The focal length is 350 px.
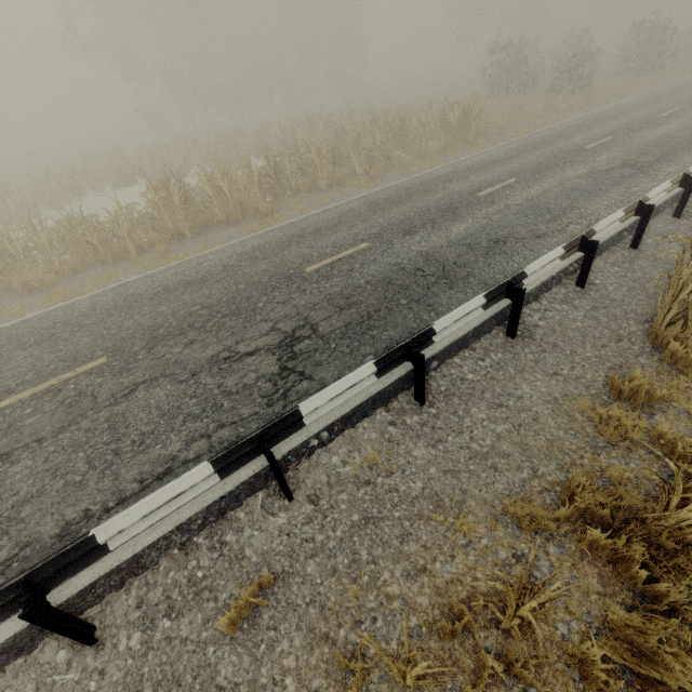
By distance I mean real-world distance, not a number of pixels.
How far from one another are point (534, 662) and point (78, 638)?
362 centimetres

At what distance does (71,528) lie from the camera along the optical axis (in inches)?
147

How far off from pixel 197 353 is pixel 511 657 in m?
5.37

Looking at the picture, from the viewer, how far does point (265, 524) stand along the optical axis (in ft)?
12.0

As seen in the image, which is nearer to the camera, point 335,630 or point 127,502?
point 335,630

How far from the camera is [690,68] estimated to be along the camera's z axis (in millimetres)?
26156

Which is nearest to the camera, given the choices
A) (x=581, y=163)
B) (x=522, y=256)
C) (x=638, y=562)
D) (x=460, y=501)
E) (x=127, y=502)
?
(x=638, y=562)

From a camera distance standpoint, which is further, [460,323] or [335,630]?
[460,323]

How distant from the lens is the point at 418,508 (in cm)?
360

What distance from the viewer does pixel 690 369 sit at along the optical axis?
433cm

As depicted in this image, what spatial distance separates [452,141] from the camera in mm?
16312

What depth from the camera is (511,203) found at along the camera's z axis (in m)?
9.07

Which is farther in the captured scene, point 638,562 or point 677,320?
point 677,320

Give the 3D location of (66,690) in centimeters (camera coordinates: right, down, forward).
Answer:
(-229, 282, 283)

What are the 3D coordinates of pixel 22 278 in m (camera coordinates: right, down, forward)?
(-8.71, -1.82, 9.30)

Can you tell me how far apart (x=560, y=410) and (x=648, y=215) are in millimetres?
5040

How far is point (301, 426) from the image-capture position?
12.4ft

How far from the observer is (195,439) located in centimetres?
443

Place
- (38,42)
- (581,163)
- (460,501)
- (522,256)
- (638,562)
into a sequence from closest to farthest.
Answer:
(638,562) → (460,501) → (522,256) → (581,163) → (38,42)

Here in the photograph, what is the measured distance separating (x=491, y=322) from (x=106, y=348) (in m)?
6.72

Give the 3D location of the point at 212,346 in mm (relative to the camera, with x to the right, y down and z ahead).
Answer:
(-2263, 9, 5863)
